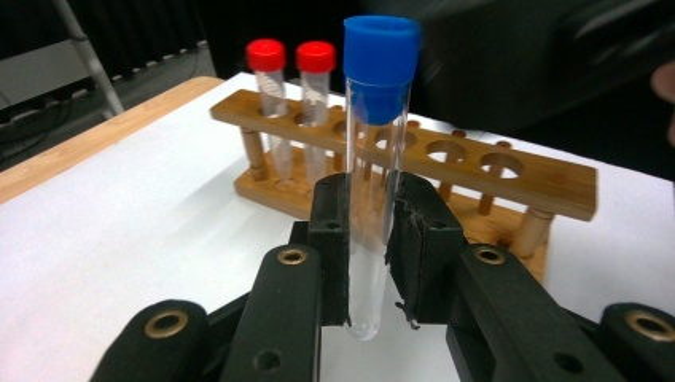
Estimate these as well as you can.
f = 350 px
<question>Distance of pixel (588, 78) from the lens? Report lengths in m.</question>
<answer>0.055 metres.</answer>
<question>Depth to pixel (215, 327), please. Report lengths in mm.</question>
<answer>66 millimetres.</answer>
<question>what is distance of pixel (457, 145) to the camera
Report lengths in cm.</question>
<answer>20.0 centimetres.</answer>
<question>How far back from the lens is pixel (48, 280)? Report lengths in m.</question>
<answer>0.246 metres.</answer>
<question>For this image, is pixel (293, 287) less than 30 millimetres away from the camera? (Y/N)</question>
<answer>N.</answer>
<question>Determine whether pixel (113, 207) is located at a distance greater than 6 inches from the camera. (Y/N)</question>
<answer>Y.</answer>
